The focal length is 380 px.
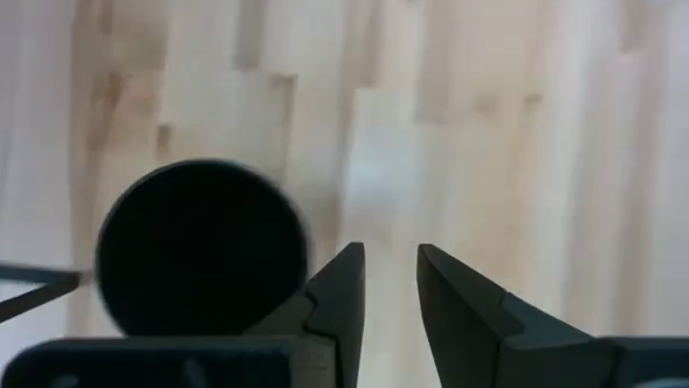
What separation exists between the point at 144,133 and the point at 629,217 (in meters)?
0.370

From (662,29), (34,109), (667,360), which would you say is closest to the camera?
(667,360)

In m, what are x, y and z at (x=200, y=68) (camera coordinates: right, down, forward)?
(-0.098, -0.086, 0.260)

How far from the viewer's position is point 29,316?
0.838 ft

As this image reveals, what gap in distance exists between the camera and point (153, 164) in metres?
0.260

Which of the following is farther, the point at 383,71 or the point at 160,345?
the point at 383,71

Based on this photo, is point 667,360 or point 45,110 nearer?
point 667,360

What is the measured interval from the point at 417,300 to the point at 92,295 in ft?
0.736

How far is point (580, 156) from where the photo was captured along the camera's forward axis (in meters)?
0.287

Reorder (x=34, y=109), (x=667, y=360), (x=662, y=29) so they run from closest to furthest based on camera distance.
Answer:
(x=667, y=360) → (x=34, y=109) → (x=662, y=29)

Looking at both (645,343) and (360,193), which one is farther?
(360,193)

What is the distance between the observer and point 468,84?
0.278 metres

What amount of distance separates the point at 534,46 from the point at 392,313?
0.229 m

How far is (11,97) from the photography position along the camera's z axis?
0.250 m

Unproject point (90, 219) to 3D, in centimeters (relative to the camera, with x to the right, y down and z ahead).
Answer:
(-16.9, 1.7, 25.7)

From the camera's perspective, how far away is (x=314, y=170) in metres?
0.270

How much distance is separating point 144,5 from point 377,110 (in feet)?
0.563

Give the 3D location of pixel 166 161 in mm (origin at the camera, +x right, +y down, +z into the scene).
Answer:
(-121, -22, 261)

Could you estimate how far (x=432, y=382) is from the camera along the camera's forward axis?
282mm

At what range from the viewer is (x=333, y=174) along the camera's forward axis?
27.1cm

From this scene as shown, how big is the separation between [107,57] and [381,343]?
0.898ft

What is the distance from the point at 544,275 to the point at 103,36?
35.8 centimetres

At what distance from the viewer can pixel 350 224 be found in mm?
273
